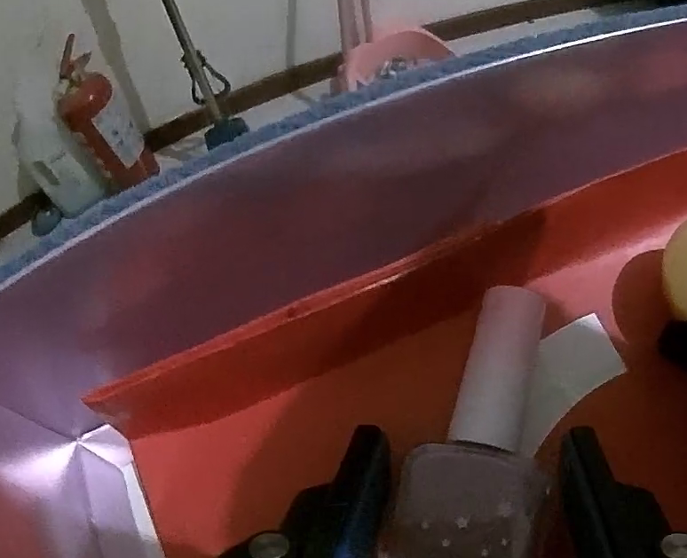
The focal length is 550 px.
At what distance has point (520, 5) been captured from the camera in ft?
4.195

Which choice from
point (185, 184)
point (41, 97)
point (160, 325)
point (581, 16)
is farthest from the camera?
point (581, 16)

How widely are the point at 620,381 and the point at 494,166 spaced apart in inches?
2.67

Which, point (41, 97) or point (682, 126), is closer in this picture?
point (682, 126)

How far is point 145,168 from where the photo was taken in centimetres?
120.8

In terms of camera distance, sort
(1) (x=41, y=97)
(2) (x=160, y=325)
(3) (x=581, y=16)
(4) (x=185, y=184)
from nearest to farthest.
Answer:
(4) (x=185, y=184) → (2) (x=160, y=325) → (1) (x=41, y=97) → (3) (x=581, y=16)

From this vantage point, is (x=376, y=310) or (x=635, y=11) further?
(x=635, y=11)

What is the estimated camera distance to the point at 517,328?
0.127 meters

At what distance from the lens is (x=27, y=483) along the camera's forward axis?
127 mm

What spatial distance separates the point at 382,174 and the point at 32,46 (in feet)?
3.862

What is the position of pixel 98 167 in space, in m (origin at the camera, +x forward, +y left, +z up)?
(1.161, 0.577, 0.254)

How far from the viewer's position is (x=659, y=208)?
14.5 centimetres

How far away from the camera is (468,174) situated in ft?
0.407

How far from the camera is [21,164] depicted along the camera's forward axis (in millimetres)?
1164

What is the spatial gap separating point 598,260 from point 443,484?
8.2 cm

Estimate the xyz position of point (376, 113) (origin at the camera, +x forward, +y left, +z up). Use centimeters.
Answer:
(10.5, -0.6, 3.3)

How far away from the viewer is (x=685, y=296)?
0.123 m

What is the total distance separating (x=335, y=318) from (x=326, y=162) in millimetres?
40

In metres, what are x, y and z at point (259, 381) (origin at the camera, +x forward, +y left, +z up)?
(0.142, 0.023, -0.026)

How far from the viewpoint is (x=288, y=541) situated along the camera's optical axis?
0.269 ft

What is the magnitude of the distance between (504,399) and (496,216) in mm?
48

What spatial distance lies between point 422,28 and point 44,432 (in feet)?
4.265

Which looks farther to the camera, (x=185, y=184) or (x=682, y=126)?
(x=682, y=126)
